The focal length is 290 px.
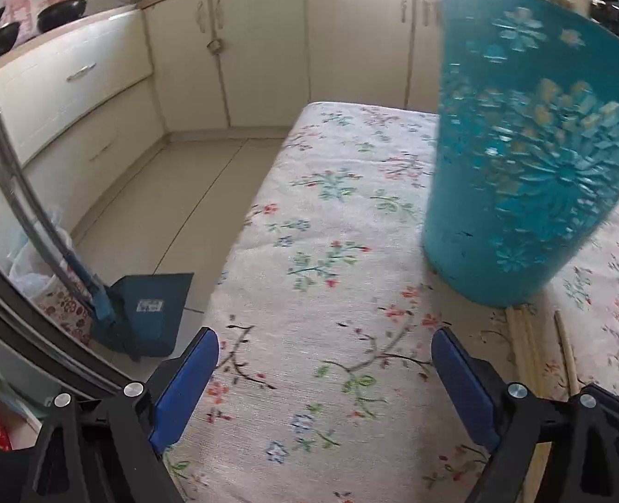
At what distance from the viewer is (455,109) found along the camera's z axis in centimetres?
10.2

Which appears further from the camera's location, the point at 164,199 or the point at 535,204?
the point at 164,199

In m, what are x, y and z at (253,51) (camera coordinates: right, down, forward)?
(-0.219, -0.751, 0.867)

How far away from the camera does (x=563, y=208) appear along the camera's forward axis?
0.08m

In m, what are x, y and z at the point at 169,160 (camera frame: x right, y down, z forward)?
(-0.643, -0.415, 1.147)

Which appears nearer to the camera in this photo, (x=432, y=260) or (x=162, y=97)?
(x=432, y=260)

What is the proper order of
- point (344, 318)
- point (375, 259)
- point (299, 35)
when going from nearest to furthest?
point (344, 318) < point (375, 259) < point (299, 35)

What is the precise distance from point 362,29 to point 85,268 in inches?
40.81

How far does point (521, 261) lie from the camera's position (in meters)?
0.11

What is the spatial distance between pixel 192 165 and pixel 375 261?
3.704ft

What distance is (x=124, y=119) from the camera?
2.988 ft

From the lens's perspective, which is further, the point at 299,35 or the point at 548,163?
the point at 299,35

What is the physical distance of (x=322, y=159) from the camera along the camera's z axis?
0.25 m

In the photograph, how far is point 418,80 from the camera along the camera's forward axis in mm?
833

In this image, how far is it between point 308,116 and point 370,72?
0.76 metres

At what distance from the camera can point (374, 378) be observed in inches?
4.84

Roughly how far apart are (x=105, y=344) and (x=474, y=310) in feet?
2.42

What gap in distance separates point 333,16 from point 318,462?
1087 millimetres

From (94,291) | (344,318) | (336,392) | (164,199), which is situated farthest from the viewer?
(164,199)

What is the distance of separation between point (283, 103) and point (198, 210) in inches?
21.40

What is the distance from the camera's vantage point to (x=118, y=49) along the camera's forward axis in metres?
0.70

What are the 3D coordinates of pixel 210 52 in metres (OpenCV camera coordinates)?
(-0.395, -0.772, 0.863)

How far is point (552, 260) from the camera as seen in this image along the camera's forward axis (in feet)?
0.33
